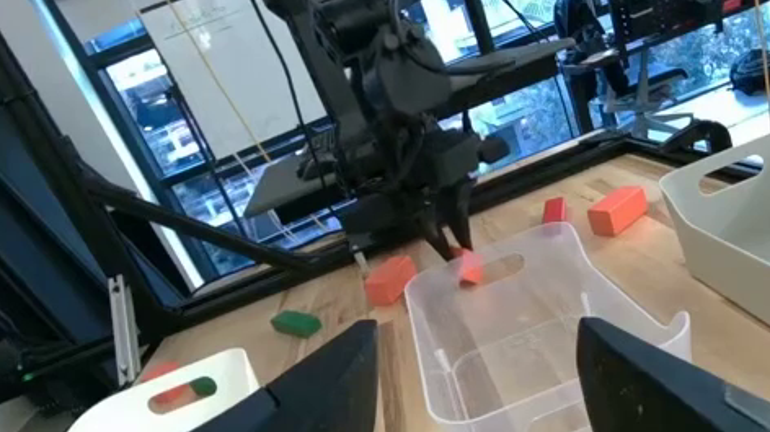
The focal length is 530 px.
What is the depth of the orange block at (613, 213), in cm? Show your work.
True size ≈ 6.9 cm
Edges: (592, 229), (643, 193)
Apparent size = √((643 − 592)² + (229 − 193)²) = 62 px
Distance from the camera = focal length × true size ÷ apparent size = 530 × 6.9 ÷ 62 = 59.0 cm
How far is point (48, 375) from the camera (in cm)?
75.4
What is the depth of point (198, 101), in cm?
327.4
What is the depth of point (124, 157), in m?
3.207
